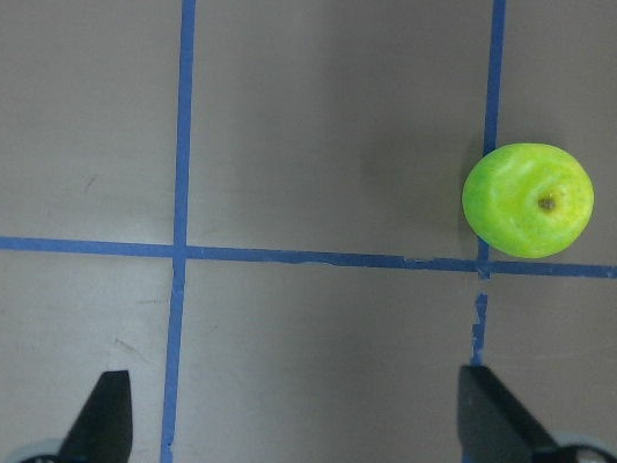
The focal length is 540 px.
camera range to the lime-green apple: 14.1 inches
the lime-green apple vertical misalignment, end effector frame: Up: 1.1 inches
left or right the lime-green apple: Right
